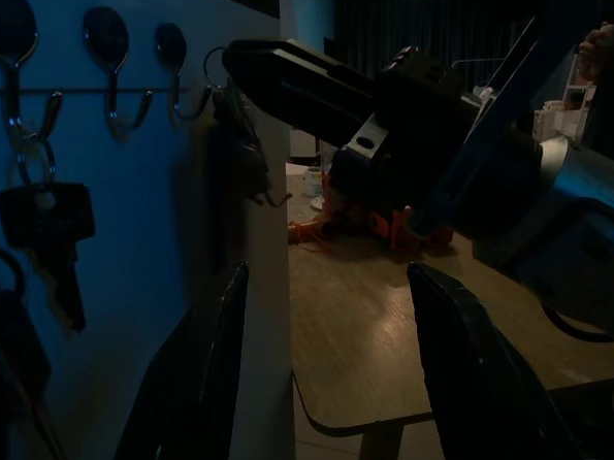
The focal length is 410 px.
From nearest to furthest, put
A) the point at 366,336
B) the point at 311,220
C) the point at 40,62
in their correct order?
the point at 40,62 < the point at 366,336 < the point at 311,220

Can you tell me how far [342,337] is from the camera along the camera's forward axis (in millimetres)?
469

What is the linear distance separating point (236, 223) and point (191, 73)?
9.6cm

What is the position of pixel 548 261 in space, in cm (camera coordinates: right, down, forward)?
(9.6, 1.2, 16.3)

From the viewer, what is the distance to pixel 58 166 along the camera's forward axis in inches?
5.07

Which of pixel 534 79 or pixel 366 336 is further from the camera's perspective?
pixel 366 336

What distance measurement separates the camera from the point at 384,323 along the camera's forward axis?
503 mm

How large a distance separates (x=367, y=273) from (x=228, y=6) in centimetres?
47.0

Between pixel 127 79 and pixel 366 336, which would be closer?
pixel 127 79

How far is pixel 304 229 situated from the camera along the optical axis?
74.5cm

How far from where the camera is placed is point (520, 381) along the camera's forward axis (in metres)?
0.068

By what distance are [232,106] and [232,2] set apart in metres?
0.100

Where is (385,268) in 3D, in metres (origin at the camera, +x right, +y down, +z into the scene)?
(0.125, 0.061, 0.657)

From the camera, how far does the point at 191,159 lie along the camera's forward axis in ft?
0.689

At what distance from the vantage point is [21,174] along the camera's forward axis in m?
0.117

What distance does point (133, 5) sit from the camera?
15.8 centimetres

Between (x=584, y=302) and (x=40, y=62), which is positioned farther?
(x=584, y=302)

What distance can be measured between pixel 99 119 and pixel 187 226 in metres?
0.077

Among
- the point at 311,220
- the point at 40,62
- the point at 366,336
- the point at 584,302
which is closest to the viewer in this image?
the point at 40,62

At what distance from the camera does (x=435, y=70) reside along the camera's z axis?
0.160 metres

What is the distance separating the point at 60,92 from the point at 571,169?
0.179m

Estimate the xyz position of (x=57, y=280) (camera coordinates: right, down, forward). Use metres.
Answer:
(-0.079, 0.016, 0.127)

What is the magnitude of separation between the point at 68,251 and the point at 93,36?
2.93 inches
